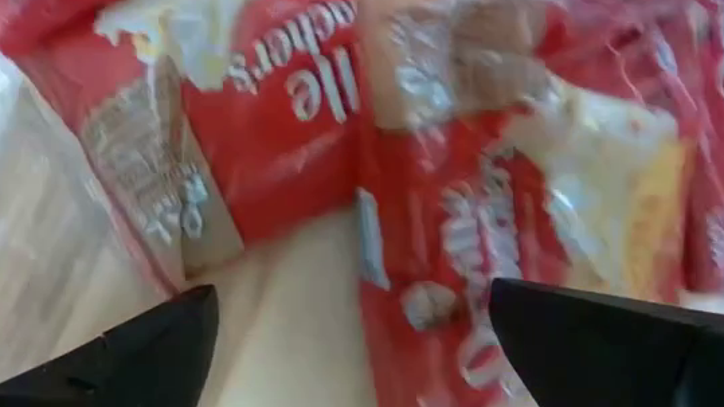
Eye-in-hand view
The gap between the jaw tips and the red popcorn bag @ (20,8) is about 4.3 in.
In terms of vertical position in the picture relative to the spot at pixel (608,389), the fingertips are further up.
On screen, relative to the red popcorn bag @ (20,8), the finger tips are lower.
